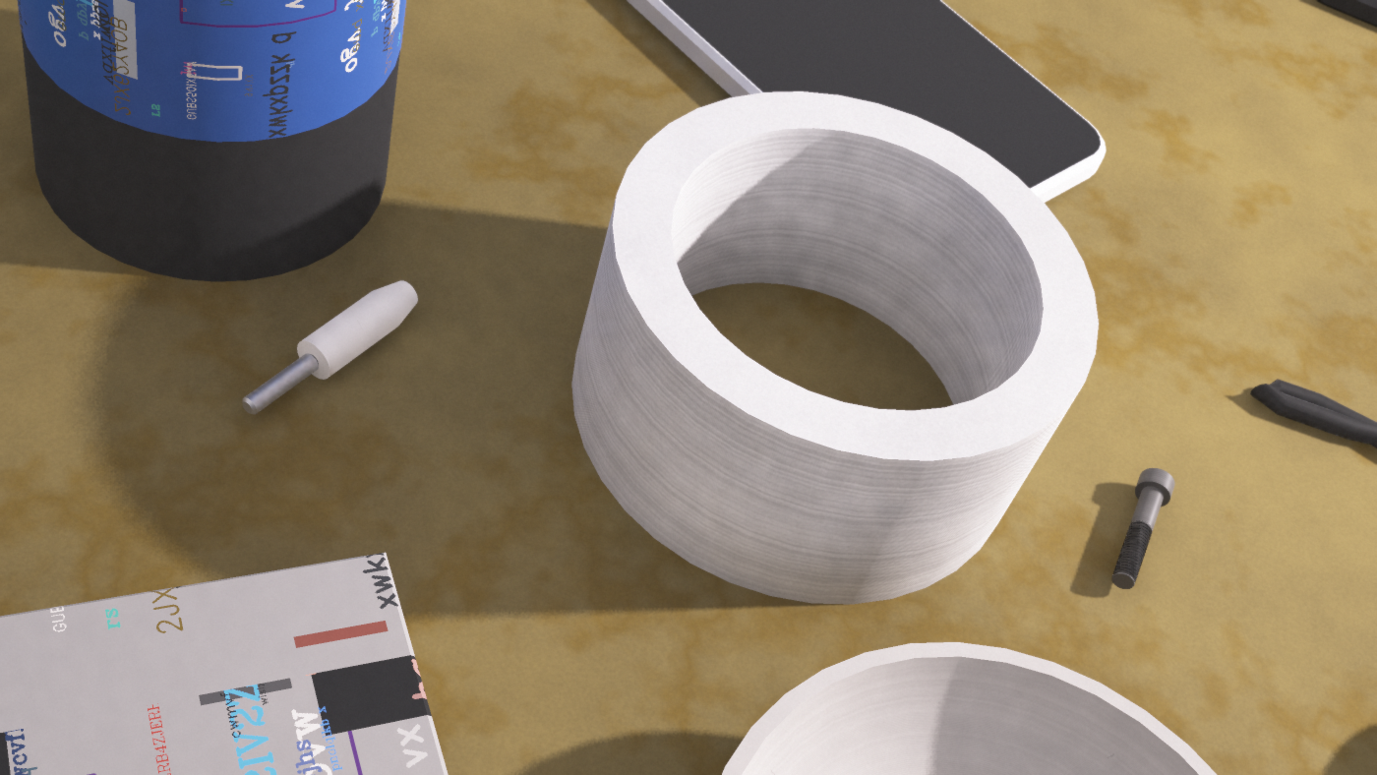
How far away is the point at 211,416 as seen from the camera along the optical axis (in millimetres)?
333

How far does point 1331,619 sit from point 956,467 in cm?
11.2

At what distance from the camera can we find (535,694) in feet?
1.013

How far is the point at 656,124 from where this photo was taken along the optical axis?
0.418m

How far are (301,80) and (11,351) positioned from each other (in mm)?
80

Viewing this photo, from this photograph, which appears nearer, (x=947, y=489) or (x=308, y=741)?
(x=308, y=741)

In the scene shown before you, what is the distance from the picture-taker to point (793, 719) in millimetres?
290

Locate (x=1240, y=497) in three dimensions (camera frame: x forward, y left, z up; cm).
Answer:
(38.0, -12.5, -2.5)

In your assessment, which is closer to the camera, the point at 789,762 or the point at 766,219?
the point at 789,762

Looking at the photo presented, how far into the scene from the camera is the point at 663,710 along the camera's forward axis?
31.3cm

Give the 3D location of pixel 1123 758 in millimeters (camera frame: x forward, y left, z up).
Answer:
(305, -79, -67)

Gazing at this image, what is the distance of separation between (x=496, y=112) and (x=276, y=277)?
0.077 m

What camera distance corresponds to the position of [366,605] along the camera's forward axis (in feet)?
0.926

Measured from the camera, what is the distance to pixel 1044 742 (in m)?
0.309

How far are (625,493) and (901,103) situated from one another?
14.9 cm

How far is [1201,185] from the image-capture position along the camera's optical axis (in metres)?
0.450

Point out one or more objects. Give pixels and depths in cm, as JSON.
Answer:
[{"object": "plug", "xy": [339, 341], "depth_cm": 34.1}]

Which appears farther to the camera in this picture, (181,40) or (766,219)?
(766,219)
